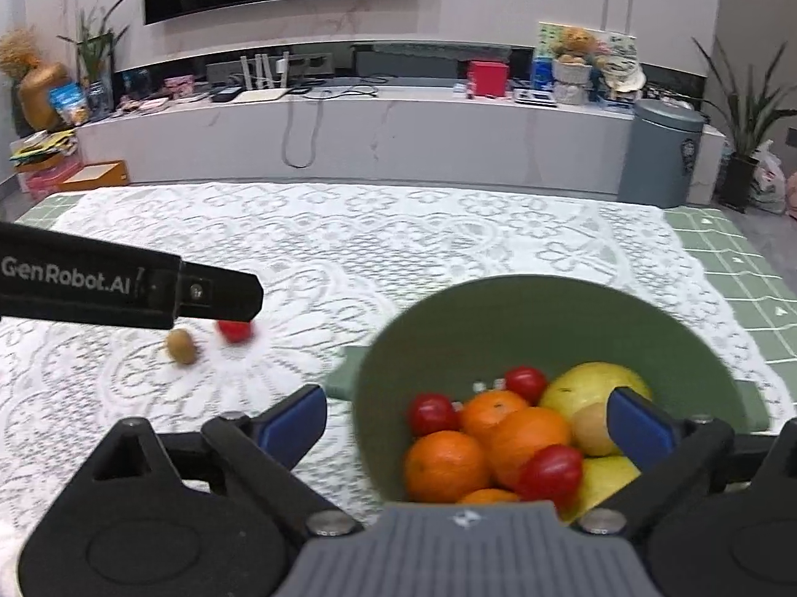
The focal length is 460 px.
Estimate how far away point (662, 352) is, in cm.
25.5
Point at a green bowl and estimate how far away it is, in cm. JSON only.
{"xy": [466, 334], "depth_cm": 27.8}
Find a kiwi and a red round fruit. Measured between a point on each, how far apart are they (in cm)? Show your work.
Kiwi: pixel (179, 343), depth ≈ 29.3 cm
Red round fruit: pixel (432, 411), depth ≈ 24.3 cm
Offset across the image ≈ 19.7 cm
Depth offset = 29.3 − 24.3 = 5.0 cm
Total distance = √(offset across the image² + depth offset²) = √(19.7² + 5.0²) = 20.3 cm
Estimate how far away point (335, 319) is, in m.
0.364
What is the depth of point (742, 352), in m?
0.349
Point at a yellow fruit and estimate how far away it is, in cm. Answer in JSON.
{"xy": [589, 384], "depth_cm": 24.1}
